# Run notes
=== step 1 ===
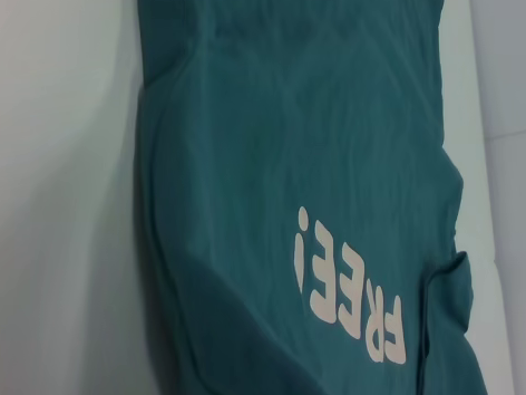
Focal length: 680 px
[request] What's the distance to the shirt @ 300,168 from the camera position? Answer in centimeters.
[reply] ~36.8 centimetres.
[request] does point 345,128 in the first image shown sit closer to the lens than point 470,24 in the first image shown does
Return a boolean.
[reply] True
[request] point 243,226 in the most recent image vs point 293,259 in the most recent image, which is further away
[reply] Point 293,259 in the most recent image.
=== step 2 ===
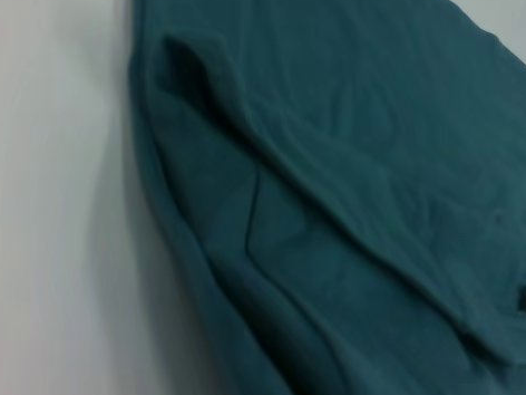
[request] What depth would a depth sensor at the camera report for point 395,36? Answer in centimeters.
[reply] ~44.6 centimetres.
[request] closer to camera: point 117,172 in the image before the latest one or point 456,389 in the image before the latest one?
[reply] Point 117,172 in the image before the latest one.
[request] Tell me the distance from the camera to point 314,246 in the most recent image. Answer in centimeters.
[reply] ~26.4 centimetres.
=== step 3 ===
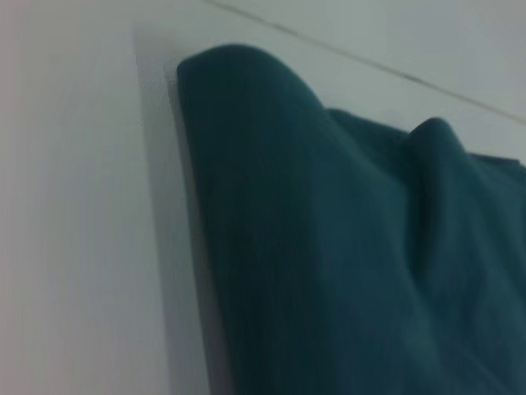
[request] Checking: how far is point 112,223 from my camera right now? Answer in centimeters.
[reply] ~22.6 centimetres.
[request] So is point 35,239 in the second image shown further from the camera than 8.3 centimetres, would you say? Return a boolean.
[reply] True
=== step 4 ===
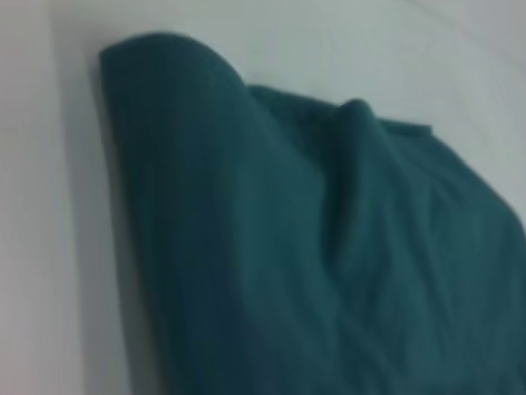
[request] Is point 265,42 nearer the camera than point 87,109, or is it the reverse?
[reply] Point 87,109.
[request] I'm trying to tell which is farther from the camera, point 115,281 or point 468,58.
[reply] Point 468,58.
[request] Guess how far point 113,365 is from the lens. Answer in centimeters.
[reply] ~23.2 centimetres.
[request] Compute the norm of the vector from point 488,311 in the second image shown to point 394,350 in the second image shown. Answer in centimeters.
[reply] ~9.6 centimetres.
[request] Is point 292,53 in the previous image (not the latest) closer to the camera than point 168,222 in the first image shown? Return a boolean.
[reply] False
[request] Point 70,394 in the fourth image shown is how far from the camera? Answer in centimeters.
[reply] ~21.7 centimetres.
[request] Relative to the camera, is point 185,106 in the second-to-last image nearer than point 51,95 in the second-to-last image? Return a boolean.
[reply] False
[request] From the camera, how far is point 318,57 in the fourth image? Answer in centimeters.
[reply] ~39.7 centimetres.
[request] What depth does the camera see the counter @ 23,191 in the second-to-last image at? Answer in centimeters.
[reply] ~21.0 centimetres.
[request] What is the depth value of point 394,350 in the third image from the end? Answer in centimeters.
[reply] ~26.6 centimetres.
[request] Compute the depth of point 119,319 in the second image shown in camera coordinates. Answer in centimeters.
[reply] ~19.7 centimetres.
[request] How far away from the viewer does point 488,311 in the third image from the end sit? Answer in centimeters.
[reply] ~34.1 centimetres.
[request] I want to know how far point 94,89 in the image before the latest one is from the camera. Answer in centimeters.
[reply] ~24.8 centimetres.
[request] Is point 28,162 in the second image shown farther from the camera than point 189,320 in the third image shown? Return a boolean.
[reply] False
